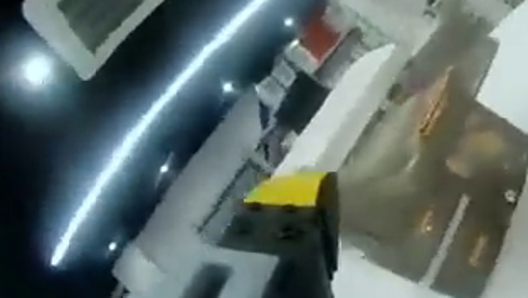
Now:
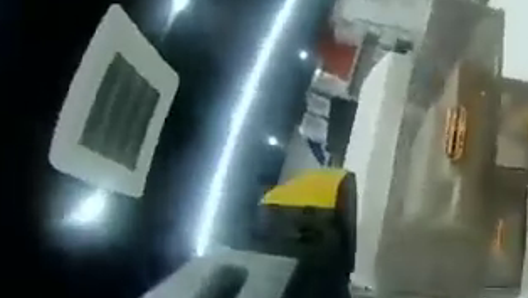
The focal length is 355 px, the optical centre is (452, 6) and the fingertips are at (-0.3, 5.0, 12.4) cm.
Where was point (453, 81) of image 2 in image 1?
[441, 80]
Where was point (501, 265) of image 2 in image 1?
[421, 249]
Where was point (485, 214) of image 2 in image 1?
[425, 200]
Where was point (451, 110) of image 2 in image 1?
[433, 100]
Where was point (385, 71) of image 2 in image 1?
[381, 59]
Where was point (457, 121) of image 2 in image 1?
[435, 108]
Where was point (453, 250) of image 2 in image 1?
[386, 216]
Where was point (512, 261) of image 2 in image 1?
[427, 250]
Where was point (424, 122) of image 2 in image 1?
[403, 106]
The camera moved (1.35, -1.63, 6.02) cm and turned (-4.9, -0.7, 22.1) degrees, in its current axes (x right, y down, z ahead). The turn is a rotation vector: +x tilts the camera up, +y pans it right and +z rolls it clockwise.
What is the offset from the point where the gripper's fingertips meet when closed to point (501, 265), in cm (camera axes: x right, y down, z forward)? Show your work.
Same point in image 1: (421, 249)
Lens distortion: too large to triangulate
Depth by eye ~ 24.5 cm
Right of the camera ~ 4.3 cm
Down from the camera ~ 22.3 cm
Offset = (right, down, depth) - fingertips = (4.3, 22.3, 24.5) - (-0.3, 5.0, 12.4) = (4.6, 17.3, 12.1) cm
Would the fingertips close on that exact spot? no
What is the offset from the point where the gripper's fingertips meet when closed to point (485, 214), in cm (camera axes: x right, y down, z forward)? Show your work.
Same point in image 1: (425, 200)
Lens distortion: too large to triangulate
Depth by eye ~ 18.5 cm
Right of the camera ~ 1.9 cm
Down from the camera ~ 12.4 cm
Offset = (right, down, depth) - fingertips = (1.9, 12.4, 18.5) - (-0.3, 5.0, 12.4) = (2.2, 7.4, 6.1) cm
Would the fingertips close on that exact spot? no
